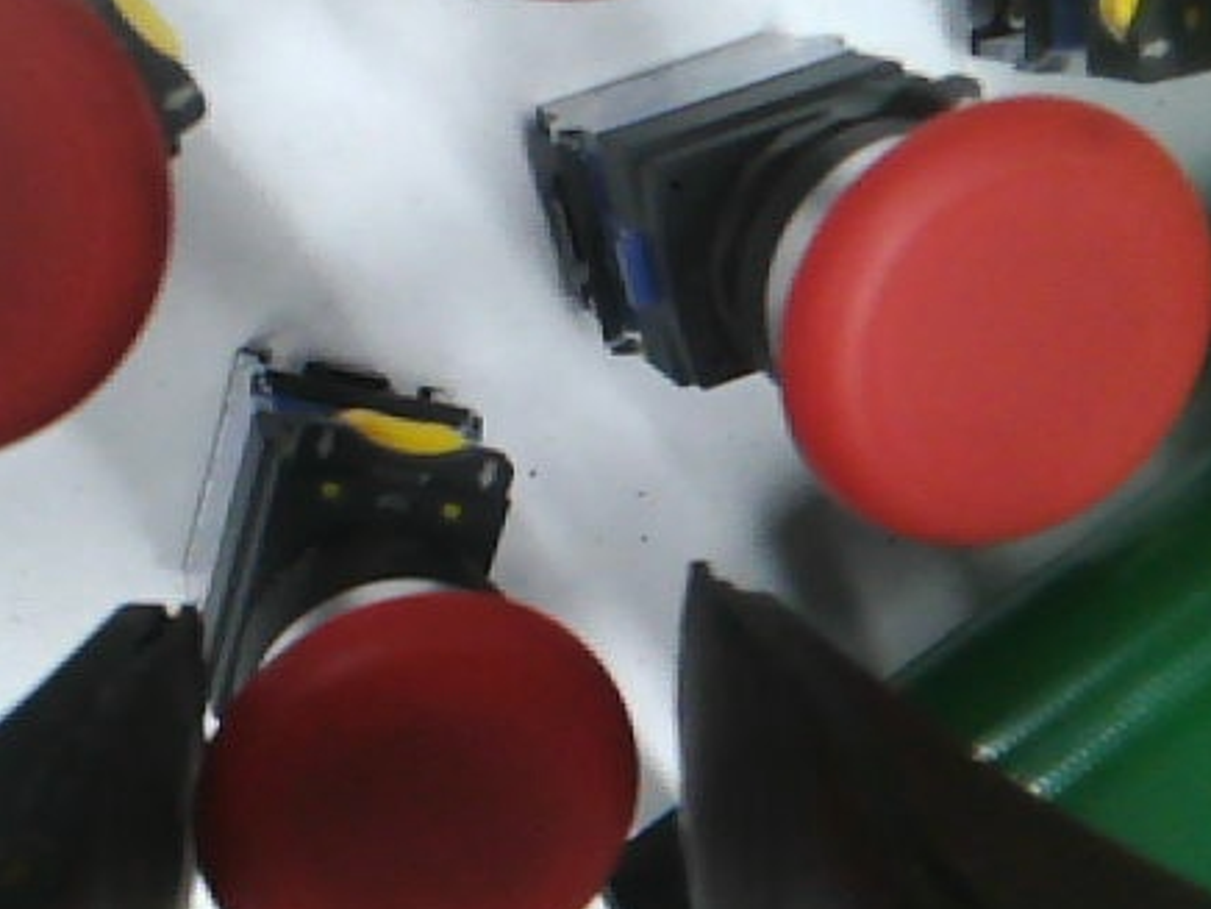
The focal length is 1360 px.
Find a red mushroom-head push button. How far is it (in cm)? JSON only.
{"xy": [418, 799], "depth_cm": 11.5}
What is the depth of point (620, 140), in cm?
15.2
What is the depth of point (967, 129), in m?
0.108
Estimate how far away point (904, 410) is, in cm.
11.2
